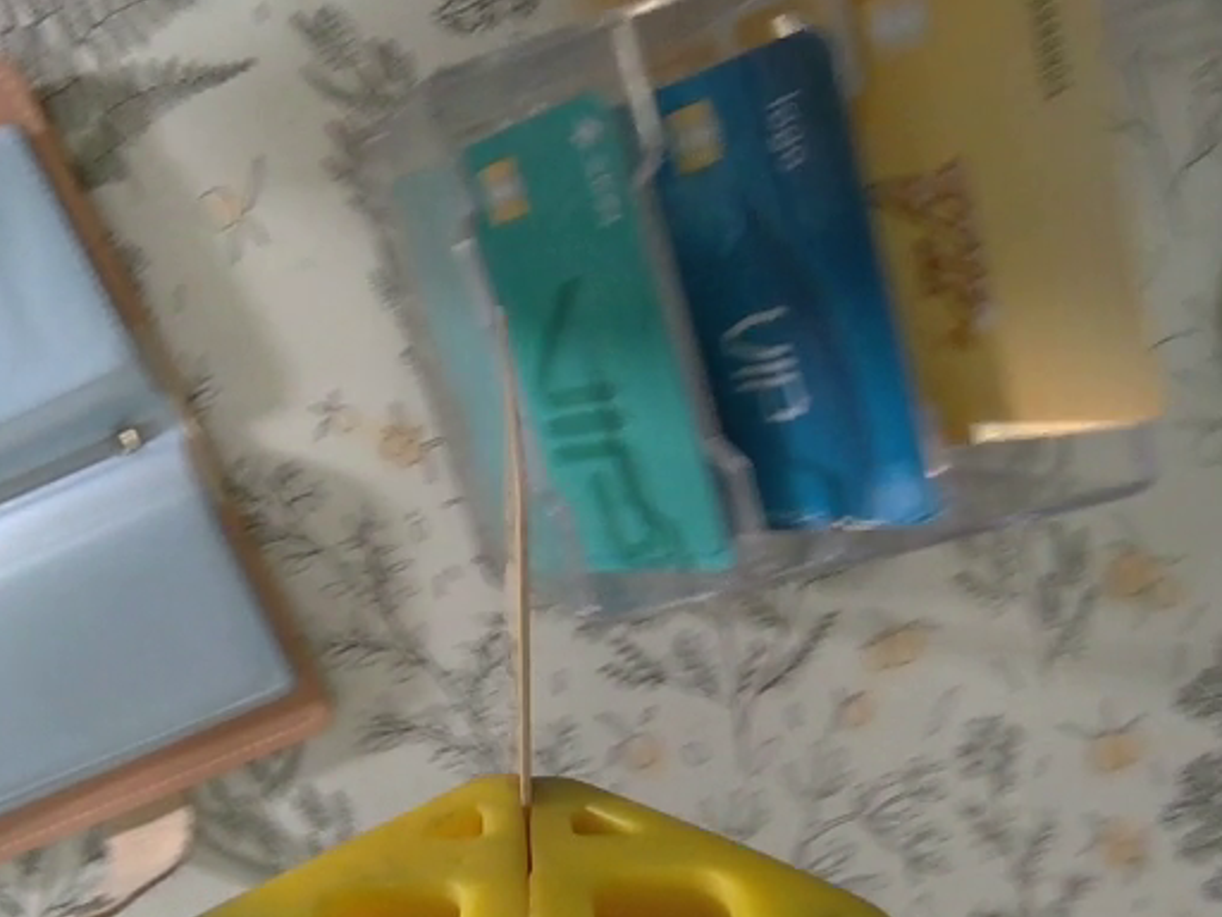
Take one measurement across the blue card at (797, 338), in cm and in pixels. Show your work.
Real size ≈ 8.6 cm
Endpoints: (729, 57), (843, 526)
Size in pixels = √((843 - 729)² + (526 - 57)²) = 483 px
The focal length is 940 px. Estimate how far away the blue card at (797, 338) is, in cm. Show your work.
Depth = focal length · real size / size in pixels = 940 · 8.6 / 483 = 16.7 cm
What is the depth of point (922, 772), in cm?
23.7
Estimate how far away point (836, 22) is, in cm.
15.0
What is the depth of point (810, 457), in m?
0.17
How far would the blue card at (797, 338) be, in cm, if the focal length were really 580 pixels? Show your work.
Depth = focal length · real size / size in pixels = 580 · 8.6 / 483 = 10.3 cm
